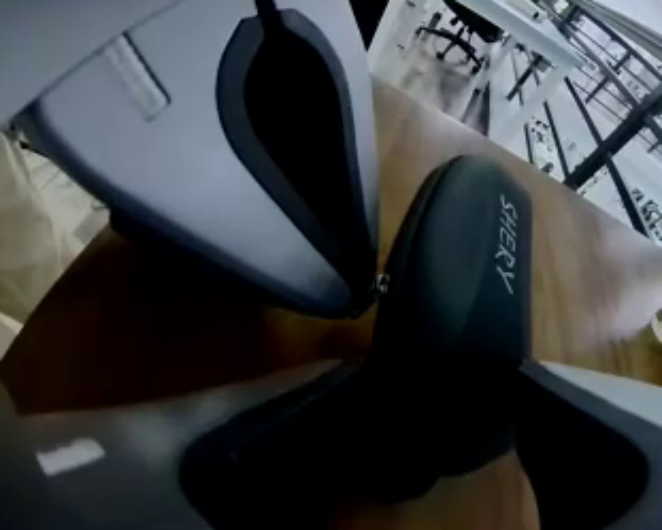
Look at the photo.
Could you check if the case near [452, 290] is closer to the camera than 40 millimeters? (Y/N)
N

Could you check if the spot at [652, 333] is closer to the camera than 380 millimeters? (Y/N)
Y

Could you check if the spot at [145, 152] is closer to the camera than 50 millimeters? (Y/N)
N

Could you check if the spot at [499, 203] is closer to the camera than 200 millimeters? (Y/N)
Y

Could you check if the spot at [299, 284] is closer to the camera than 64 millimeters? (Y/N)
N

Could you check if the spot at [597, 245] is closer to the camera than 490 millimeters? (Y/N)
Y

